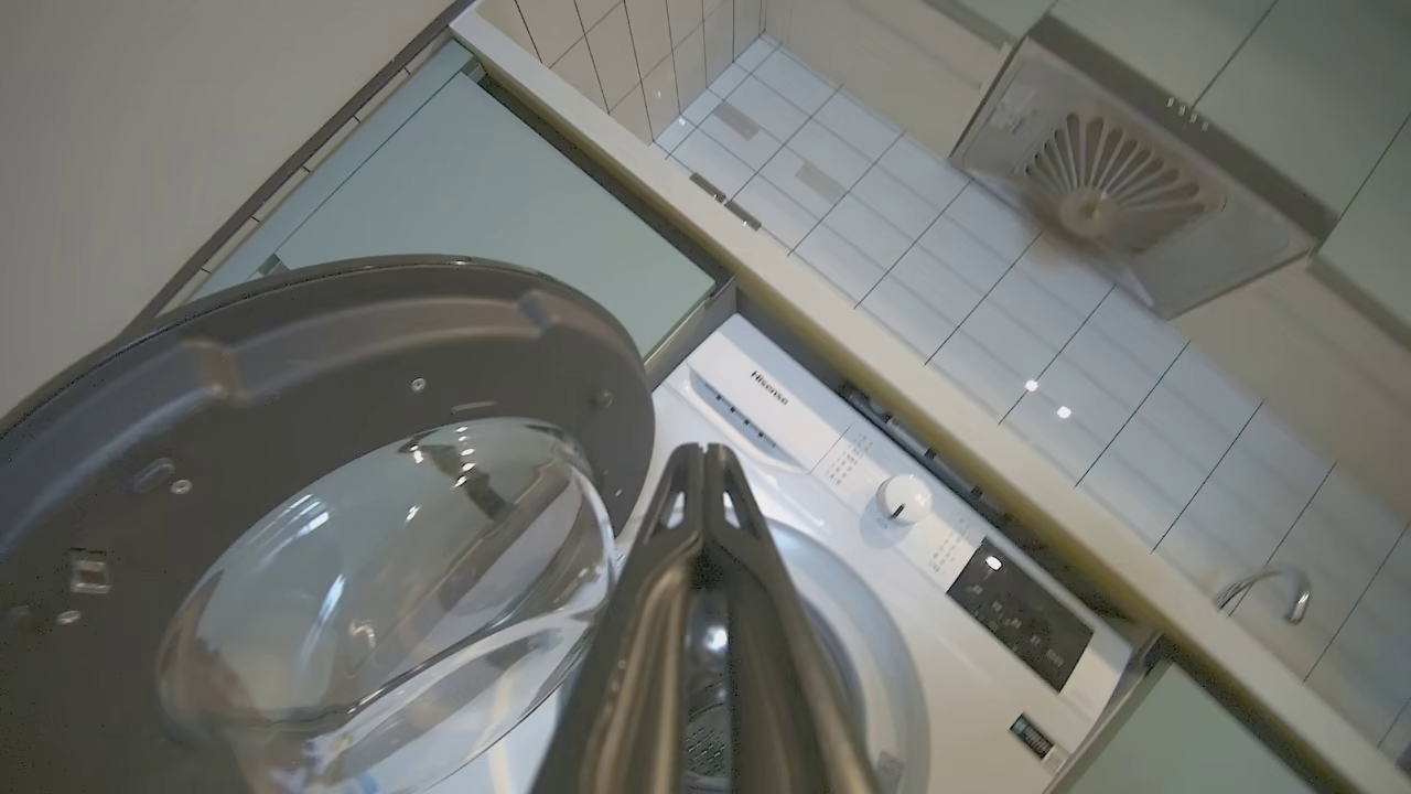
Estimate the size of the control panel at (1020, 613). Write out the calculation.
True span ~ 13.7 cm
Opposite edges: (967, 566), (1078, 664)
Span in pixels = sqrt((1078 - 967)**2 + (664 - 566)**2) = 148 px
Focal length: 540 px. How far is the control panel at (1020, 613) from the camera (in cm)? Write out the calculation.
Distance = focal length * true span / span in pixels = 540 * 13.7 / 148 = 50.0 cm
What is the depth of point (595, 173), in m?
0.683
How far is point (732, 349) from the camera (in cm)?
62.9
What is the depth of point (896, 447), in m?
0.583
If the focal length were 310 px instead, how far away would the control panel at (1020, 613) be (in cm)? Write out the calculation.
Distance = focal length * true span / span in pixels = 310 * 13.7 / 148 = 28.7 cm
